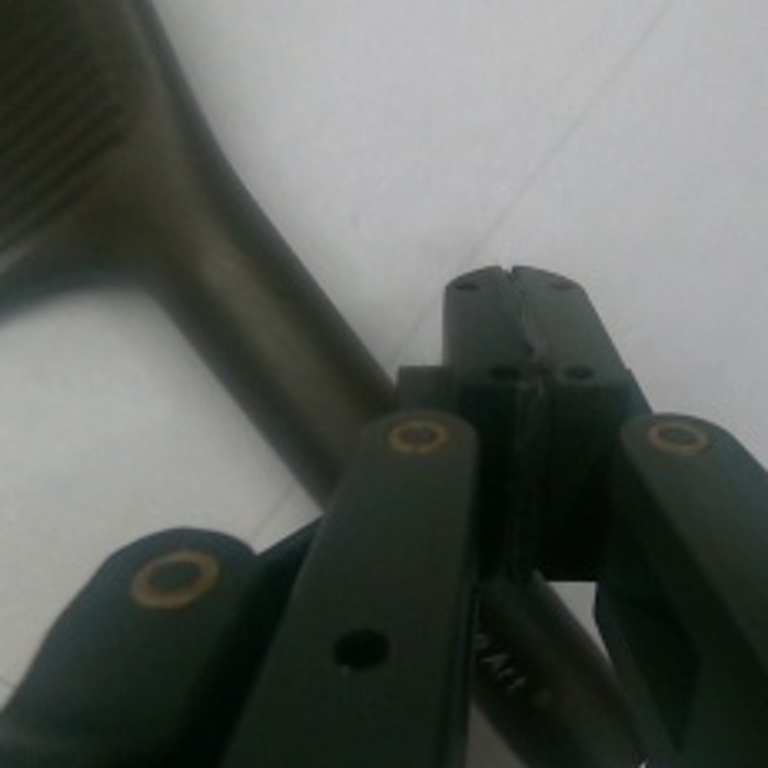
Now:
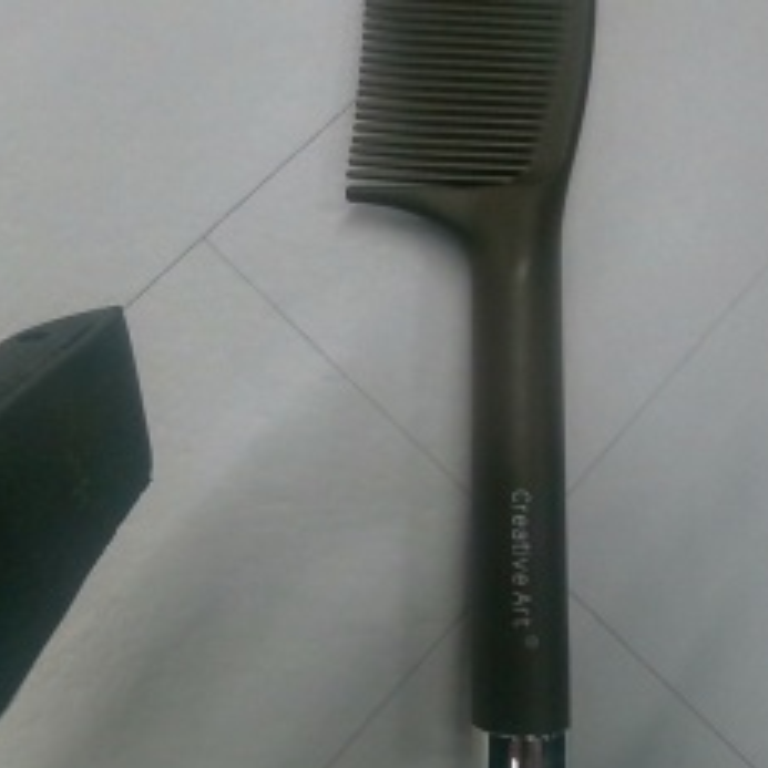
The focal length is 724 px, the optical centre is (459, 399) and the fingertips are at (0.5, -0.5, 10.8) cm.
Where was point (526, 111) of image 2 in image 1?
[67, 57]
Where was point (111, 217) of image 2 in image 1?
out of view
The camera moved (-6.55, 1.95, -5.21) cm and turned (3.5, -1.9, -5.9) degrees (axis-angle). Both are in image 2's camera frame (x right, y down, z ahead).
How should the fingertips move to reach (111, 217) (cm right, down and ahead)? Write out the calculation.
Same point in image 1: out of view, so can't triangulate
Depth ~ 14.7 cm
Right of the camera = (x - centre x) * depth / focal length = (111 - 459) * 14.7 / 724 = -7.1 cm
Down from the camera = (y - centre y) * depth / focal length = (217 - 399) * 14.7 / 724 = -3.7 cm
From the fingertips = (right, down, depth) - fingertips = (-7.1, -3.7, 14.7) - (0.5, -0.5, 10.8) = (-7.6, -3.2, 3.9) cm
Between the fingers? no
